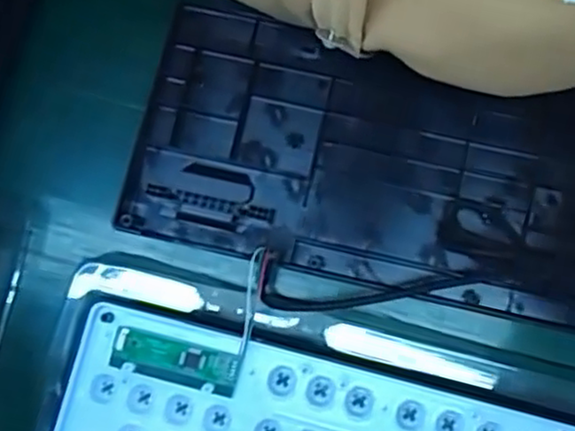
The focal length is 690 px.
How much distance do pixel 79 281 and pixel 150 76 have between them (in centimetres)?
11.6

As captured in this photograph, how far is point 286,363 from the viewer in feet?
1.111

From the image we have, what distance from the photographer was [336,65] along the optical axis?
0.379m

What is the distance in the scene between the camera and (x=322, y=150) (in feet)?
1.227

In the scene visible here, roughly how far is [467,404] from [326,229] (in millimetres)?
112

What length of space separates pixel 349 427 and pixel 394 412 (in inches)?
0.88

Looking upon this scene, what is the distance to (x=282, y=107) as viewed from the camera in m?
0.377

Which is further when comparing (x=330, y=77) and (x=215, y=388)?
(x=330, y=77)

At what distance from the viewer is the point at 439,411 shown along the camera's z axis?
329 mm

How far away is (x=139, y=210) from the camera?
1.248ft

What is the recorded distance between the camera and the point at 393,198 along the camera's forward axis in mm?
367

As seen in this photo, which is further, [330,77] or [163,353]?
[330,77]

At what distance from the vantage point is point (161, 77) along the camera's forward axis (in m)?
0.384

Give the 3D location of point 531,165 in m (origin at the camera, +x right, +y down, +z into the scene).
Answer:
(0.129, -0.027, 0.357)

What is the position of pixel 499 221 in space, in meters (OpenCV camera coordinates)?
(0.110, 0.003, 0.353)

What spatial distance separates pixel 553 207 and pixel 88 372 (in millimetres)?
246

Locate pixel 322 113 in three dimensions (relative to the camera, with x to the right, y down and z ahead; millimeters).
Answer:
(19, -56, 376)

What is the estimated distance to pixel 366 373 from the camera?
13.19 inches

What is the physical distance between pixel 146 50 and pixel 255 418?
0.203 meters

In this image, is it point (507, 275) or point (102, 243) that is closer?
point (507, 275)

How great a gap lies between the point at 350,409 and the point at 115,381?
11.3 centimetres
